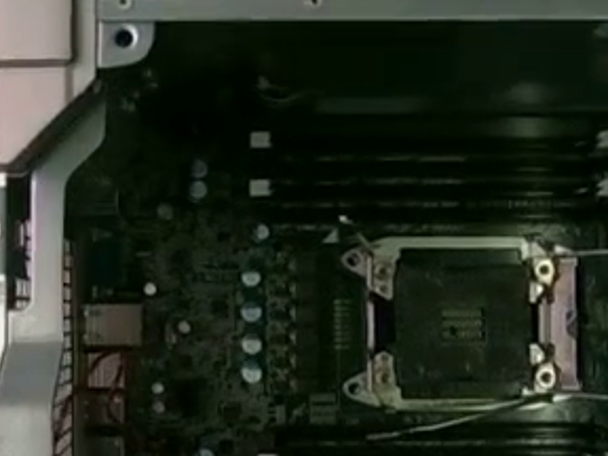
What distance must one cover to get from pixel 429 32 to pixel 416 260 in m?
0.14

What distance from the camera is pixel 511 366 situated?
1.214 feet

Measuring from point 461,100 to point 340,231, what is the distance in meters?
0.07

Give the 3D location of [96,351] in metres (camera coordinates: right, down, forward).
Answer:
(-0.083, 0.050, 0.328)

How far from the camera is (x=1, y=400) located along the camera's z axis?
20.6 centimetres

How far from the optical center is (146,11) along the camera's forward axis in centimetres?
22.0

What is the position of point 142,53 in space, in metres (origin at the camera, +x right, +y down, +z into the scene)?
(-0.043, -0.046, 0.221)

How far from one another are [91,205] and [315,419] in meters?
0.13

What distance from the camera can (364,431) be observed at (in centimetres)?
36.3

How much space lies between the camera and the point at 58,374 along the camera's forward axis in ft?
0.70

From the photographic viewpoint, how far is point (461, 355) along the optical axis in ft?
1.21

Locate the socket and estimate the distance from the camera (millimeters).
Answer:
(452, 324), 370 millimeters

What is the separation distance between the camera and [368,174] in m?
0.37

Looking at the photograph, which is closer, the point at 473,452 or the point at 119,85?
the point at 119,85

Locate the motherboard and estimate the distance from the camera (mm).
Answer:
(216, 391), 358 mm

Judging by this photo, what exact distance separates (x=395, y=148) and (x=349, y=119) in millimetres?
24

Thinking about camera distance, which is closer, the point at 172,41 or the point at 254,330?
the point at 172,41

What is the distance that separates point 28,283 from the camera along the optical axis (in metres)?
0.23
